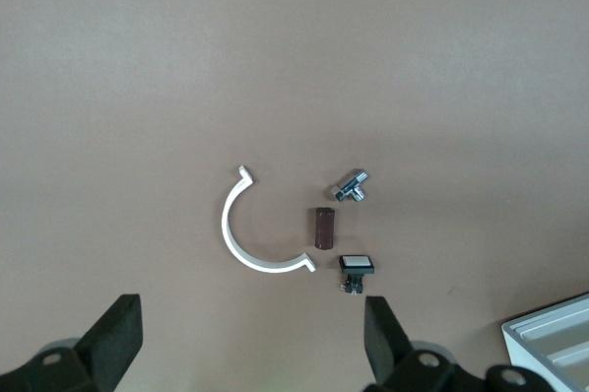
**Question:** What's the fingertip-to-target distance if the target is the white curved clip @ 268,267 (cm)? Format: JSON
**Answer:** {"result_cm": 44.8}

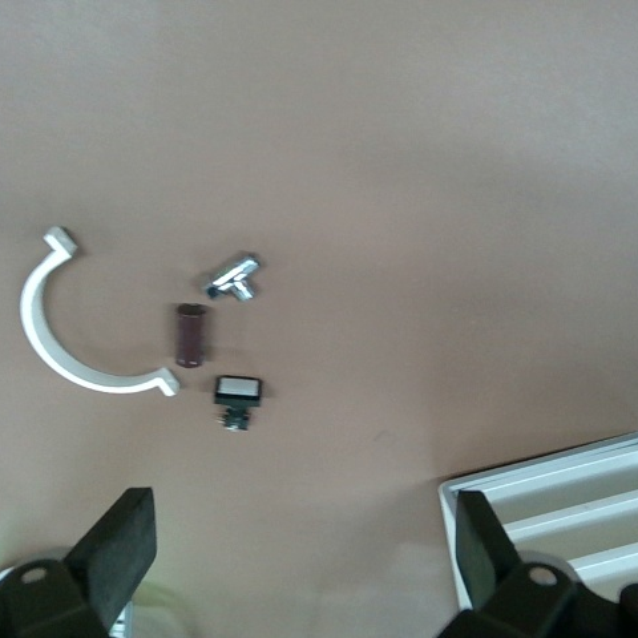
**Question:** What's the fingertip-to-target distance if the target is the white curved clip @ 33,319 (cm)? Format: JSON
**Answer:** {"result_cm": 44.8}

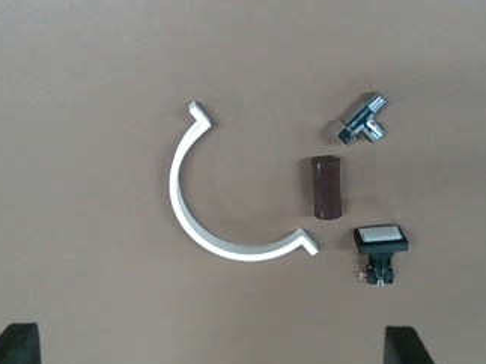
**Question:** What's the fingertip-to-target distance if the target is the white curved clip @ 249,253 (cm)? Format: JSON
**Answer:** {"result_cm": 44.7}

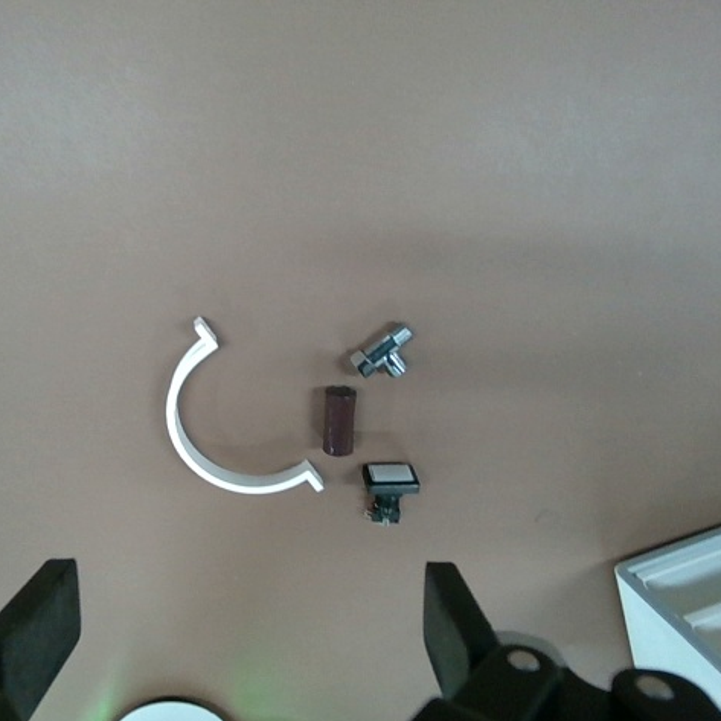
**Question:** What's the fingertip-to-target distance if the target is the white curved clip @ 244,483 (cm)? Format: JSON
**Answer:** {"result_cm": 40.8}

